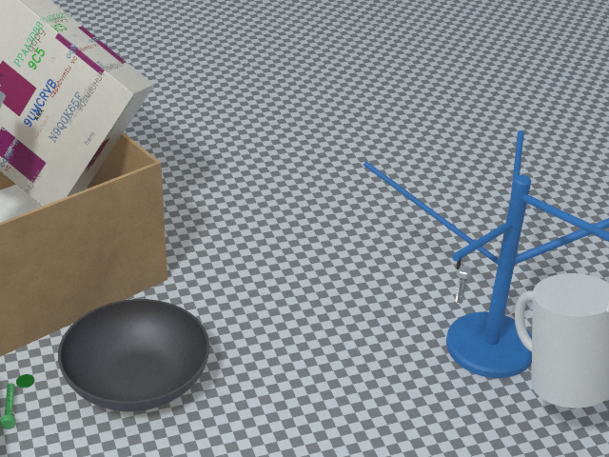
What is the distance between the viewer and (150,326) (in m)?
1.177

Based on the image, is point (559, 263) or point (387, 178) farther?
point (559, 263)

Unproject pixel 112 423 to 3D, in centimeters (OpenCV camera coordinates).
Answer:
(-19.9, 20.1, 108.4)

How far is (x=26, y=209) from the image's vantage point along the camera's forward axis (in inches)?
49.03

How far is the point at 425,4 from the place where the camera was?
6.304 feet

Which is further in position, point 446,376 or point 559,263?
point 559,263

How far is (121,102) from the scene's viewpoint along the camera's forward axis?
1.142 m

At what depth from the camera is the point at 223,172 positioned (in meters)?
1.459

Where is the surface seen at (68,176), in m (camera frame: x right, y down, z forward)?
(-0.269, -0.059, 1.190)

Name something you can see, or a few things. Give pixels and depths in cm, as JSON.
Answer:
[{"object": "mug", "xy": [568, 339], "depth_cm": 98.1}]

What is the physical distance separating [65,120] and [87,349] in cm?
25.6

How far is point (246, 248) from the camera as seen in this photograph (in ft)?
4.349

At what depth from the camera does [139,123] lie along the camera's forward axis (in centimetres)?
155.5

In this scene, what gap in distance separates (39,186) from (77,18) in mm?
702

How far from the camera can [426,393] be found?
113.3cm

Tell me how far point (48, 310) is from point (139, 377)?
133 millimetres

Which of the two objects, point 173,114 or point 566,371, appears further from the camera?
point 173,114

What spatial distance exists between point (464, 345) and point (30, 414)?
47.7cm
